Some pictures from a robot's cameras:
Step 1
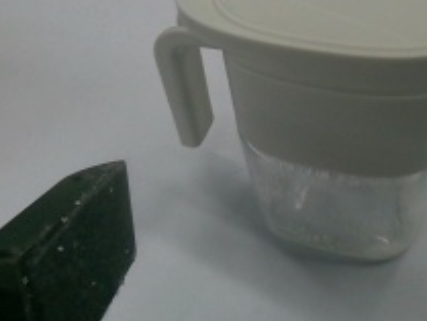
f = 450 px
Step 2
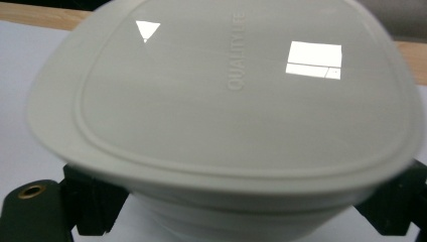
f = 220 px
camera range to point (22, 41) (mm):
294
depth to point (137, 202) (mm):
149
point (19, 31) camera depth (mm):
310
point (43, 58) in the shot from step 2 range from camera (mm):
267
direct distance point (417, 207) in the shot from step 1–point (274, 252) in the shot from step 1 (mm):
67
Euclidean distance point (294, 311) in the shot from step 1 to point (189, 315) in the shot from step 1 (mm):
44
